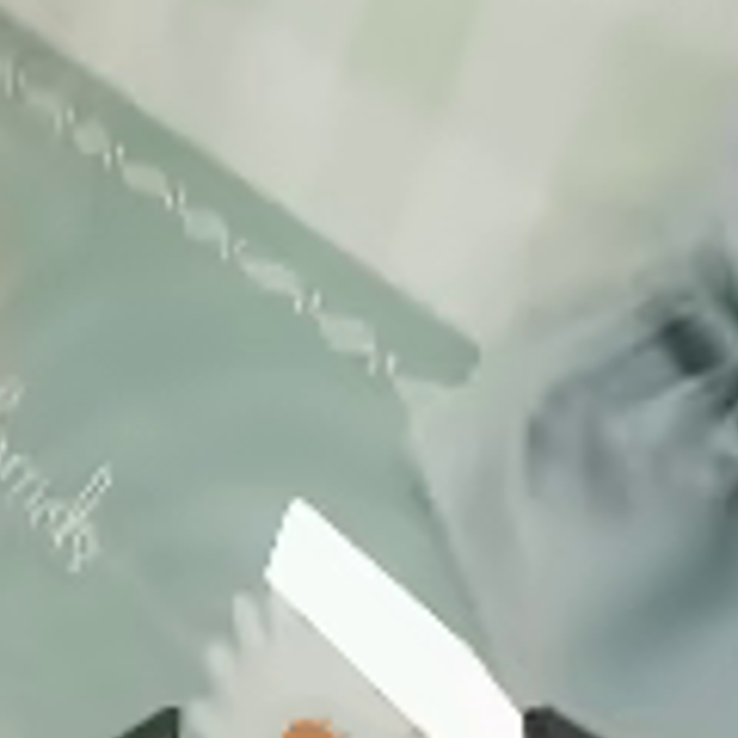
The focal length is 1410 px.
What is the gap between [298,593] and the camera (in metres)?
0.401

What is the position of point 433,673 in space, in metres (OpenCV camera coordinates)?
(0.017, 0.078, 0.359)

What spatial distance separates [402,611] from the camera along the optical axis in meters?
0.368

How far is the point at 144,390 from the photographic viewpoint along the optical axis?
459 mm

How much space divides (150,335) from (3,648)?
0.516ft

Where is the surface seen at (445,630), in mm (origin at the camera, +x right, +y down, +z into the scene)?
(20, 67, 355)

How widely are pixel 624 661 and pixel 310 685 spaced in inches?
4.60

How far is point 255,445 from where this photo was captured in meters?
0.415

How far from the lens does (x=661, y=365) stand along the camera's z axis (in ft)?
0.982

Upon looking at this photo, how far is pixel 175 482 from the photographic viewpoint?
446mm

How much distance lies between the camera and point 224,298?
42.6cm

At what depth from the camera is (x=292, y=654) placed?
0.402m

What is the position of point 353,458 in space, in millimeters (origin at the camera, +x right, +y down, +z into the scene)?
(-4, 24, 383)

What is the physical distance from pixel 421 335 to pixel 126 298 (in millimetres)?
141

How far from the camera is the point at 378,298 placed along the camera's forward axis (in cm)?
37.5

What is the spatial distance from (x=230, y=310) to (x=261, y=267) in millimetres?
19

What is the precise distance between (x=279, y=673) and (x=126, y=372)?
120 mm

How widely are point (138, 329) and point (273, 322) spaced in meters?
0.072
